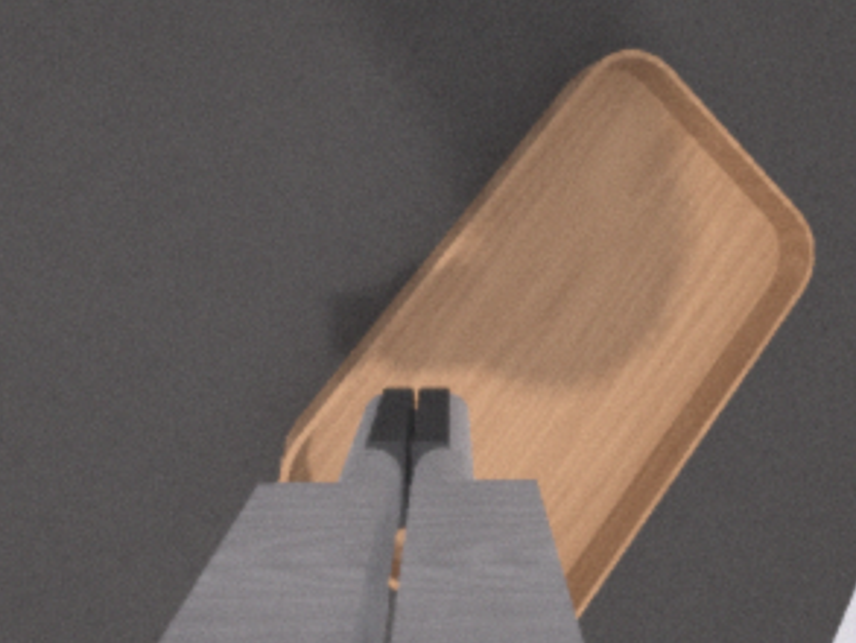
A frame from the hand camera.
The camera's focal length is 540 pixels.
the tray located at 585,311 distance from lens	24.8 cm.
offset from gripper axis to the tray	Right 7.2 cm, then up 0.9 cm.
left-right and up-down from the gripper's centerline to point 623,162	Right 8.9 cm, then up 7.7 cm.
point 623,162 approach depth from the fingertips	10.4 cm.
